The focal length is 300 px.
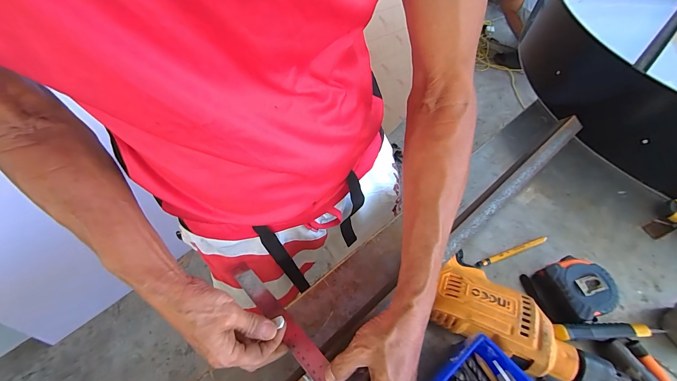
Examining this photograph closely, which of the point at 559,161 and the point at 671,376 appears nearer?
the point at 671,376

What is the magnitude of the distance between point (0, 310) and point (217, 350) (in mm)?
1282

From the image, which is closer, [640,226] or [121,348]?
[640,226]

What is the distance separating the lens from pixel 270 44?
20.2cm

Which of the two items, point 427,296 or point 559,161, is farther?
point 559,161

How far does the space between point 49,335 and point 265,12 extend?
1537 millimetres

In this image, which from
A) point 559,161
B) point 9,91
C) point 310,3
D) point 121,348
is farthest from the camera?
point 121,348

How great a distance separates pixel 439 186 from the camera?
1.021ft

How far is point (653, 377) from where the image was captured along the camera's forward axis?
0.361 m

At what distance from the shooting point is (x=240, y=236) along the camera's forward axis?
0.412 meters

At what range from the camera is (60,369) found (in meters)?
1.060

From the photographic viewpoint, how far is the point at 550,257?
464 mm

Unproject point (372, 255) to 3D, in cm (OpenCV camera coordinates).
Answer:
(5.6, 10.5, 47.9)

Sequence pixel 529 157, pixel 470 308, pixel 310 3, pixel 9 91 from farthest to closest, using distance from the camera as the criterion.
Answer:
pixel 529 157
pixel 470 308
pixel 9 91
pixel 310 3

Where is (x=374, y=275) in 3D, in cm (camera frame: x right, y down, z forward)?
(5.7, 13.2, 46.2)

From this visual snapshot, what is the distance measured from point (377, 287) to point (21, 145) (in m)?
0.443

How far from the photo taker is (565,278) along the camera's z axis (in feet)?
1.341

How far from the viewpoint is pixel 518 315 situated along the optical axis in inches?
14.29

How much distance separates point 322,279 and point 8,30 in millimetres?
404

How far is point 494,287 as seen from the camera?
391mm

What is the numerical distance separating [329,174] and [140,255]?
21.4 cm

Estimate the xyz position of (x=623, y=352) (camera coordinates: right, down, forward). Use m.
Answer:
(0.360, 0.205, 0.374)

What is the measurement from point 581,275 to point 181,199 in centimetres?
52.8
